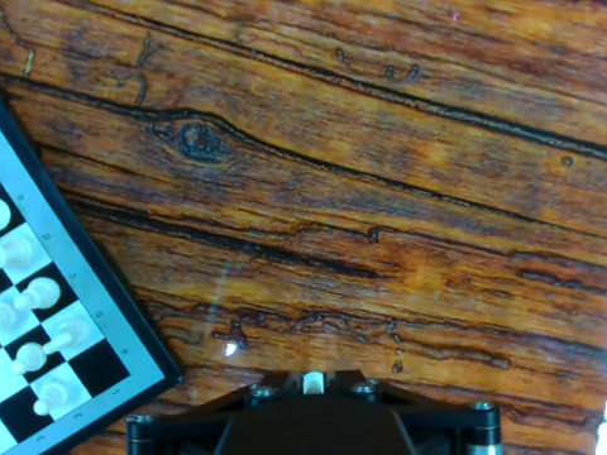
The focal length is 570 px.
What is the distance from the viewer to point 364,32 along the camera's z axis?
29.1 centimetres

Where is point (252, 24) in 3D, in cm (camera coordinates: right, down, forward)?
(-2.6, -10.2, 29.1)

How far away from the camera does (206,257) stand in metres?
0.301

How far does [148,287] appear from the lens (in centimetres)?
30.2

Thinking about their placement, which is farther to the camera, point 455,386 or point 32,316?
point 455,386

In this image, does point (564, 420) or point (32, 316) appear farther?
point (564, 420)

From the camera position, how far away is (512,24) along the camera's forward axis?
292 mm

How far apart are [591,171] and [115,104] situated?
0.248 m

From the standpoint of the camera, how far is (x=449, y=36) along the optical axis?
292 millimetres

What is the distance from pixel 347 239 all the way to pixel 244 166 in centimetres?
6.6

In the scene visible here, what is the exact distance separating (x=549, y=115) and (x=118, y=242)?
0.233 metres

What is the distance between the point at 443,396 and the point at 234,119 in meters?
0.185

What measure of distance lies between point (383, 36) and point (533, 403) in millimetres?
212

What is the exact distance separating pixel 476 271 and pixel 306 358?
10.2 cm

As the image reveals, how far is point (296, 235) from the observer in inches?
11.82

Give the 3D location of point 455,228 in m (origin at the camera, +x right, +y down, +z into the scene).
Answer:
(0.081, 0.000, 0.300)

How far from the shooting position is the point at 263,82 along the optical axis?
0.293m

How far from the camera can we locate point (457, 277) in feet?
0.993

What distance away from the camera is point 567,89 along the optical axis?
294mm

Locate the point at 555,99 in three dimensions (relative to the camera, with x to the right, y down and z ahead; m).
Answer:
(0.131, -0.066, 0.295)
